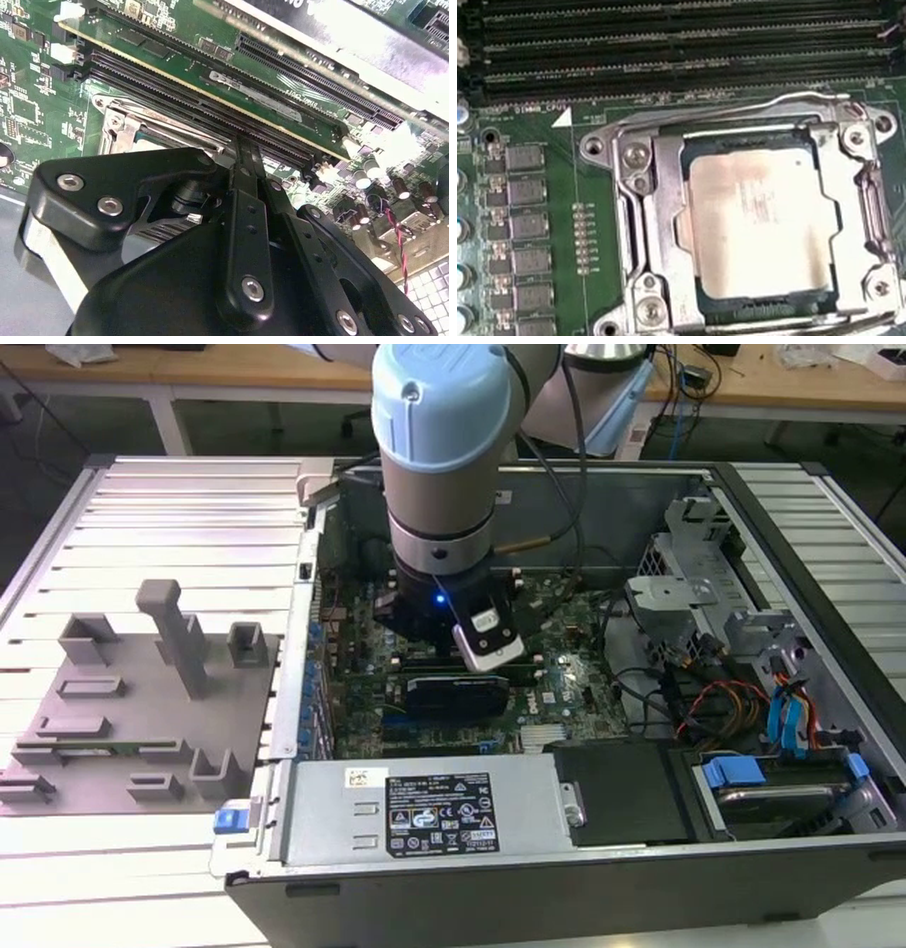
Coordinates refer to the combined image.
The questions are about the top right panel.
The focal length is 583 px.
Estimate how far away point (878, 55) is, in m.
0.190
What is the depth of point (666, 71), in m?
0.189
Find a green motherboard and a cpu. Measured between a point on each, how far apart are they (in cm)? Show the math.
Green motherboard: pixel (536, 86), depth: about 18.4 cm
Cpu: pixel (764, 225), depth: about 17.5 cm
Difference across the image: about 8.2 cm
Depth difference = 18.4 - 17.5 = 0.9 cm
Distance = sqrt(difference across the image^2 + depth difference^2) = sqrt(8.2^2 + 0.9^2) = 8.2 cm
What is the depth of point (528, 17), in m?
0.190
